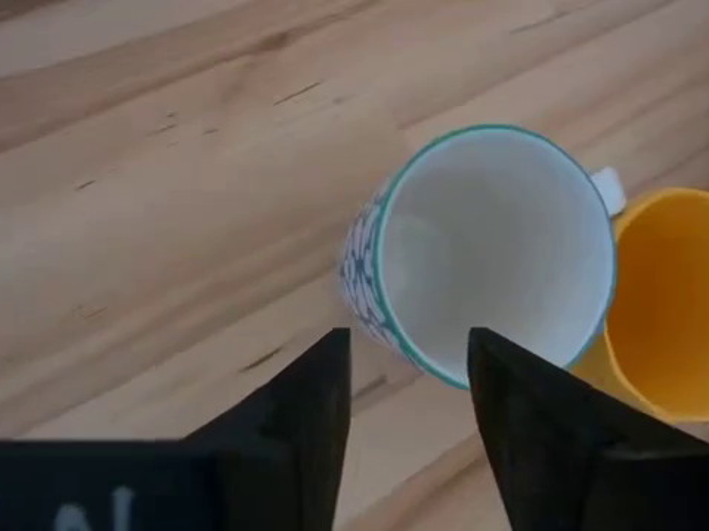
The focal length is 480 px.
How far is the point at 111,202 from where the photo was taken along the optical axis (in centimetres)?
21.8

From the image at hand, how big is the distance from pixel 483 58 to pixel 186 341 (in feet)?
0.709

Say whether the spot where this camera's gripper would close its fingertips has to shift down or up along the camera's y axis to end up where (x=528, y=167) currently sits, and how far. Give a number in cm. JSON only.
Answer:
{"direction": "up", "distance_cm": 5.2}

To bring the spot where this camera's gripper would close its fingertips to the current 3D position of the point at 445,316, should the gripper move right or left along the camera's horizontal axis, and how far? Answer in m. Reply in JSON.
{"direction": "right", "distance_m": 0.034}

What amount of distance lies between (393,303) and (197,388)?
4.06 inches

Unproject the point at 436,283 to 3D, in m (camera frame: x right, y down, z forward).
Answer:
(0.044, 0.010, 0.252)

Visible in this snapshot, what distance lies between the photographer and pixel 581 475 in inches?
2.33

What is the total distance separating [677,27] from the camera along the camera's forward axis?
0.299 m

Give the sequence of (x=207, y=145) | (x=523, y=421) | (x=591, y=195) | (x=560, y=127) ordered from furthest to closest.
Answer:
(x=560, y=127), (x=207, y=145), (x=591, y=195), (x=523, y=421)

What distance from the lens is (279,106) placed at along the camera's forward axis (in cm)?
23.7

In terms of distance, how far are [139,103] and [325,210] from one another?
0.098 meters

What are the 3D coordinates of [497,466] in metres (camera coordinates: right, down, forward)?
(0.026, 0.037, 0.087)

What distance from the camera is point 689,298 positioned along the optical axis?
214mm

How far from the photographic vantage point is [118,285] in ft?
0.712

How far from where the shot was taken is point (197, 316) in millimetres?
224

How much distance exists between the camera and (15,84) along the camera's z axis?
211 millimetres

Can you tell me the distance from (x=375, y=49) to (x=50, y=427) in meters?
0.235

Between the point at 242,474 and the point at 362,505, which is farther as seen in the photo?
the point at 362,505

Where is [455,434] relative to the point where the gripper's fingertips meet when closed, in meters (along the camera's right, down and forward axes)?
(0.040, 0.070, 0.143)

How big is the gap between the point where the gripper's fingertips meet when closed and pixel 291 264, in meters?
0.135

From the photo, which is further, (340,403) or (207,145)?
(207,145)

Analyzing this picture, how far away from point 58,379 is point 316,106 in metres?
0.172

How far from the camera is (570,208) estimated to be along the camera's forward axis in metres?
0.155

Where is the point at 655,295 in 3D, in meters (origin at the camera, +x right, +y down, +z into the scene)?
(0.150, 0.015, 0.231)

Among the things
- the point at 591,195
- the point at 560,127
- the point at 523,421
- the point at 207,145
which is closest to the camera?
the point at 523,421

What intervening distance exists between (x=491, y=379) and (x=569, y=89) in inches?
9.76

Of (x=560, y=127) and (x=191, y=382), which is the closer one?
(x=191, y=382)
